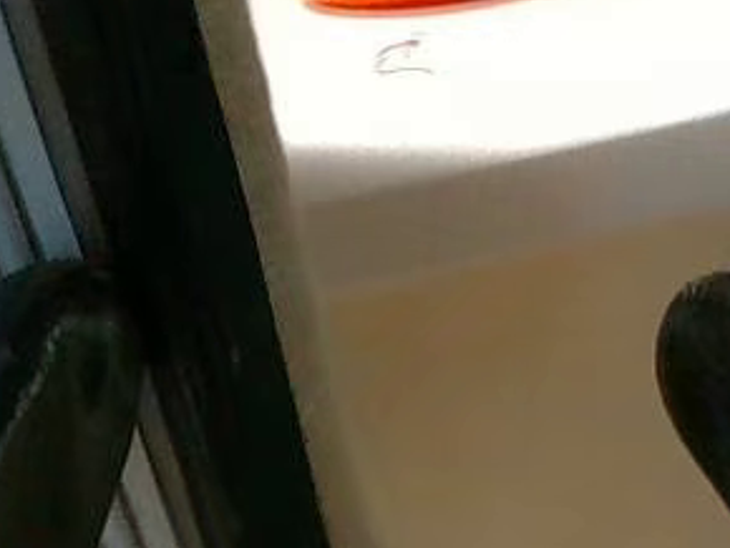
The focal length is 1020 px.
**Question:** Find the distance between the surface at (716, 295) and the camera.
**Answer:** about 3.8 inches

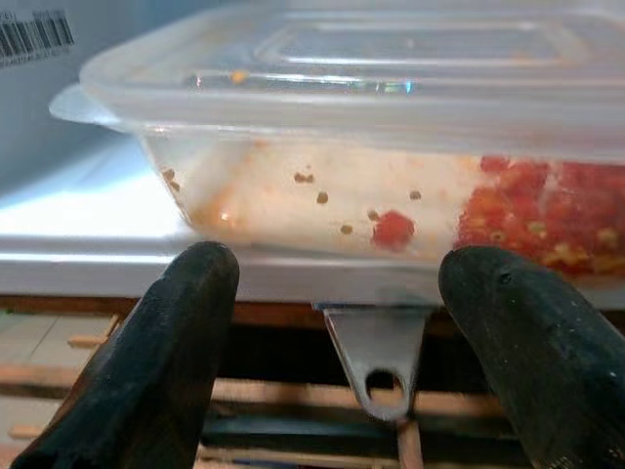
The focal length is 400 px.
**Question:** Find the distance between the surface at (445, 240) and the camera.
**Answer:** about 4.8 inches

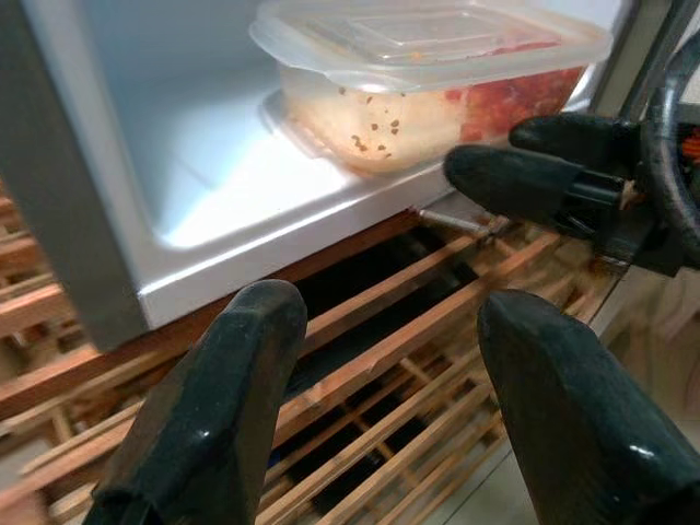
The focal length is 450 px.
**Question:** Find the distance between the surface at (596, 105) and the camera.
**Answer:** about 13.7 inches

